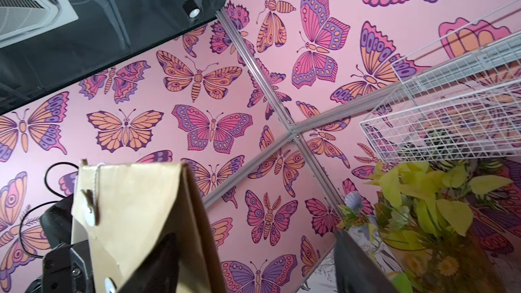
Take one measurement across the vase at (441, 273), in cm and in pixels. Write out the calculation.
Actual size: about 14.2 cm
Edges: (416, 289), (481, 248)
Size in pixels = sqrt((481 - 416)^2 + (289 - 248)^2) = 77 px
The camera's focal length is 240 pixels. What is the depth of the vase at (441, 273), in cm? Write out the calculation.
Depth = focal length * actual size / size in pixels = 240 * 14.2 / 77 = 44.3 cm
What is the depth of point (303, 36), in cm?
69.4
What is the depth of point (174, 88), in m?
0.872
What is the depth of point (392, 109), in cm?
56.2
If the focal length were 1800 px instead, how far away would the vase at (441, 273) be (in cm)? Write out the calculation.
Depth = focal length * actual size / size in pixels = 1800 * 14.2 / 77 = 331.9 cm
